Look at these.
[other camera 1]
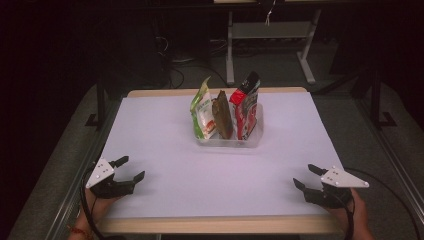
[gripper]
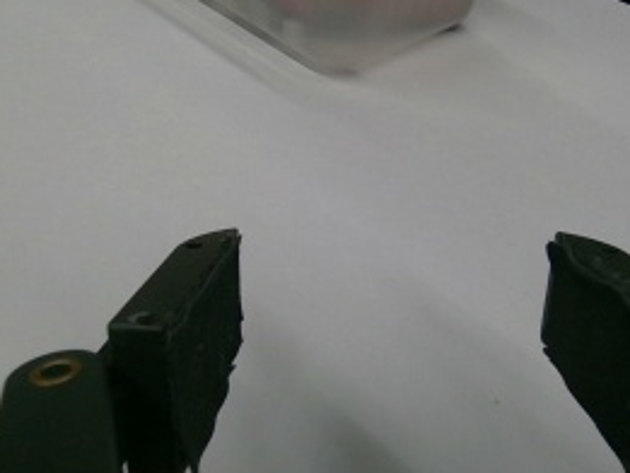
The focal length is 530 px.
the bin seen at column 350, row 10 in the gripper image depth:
22.9 cm
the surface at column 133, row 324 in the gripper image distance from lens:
6.9 cm
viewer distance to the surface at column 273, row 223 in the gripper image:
18.4 cm
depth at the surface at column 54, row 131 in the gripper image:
20.5 cm
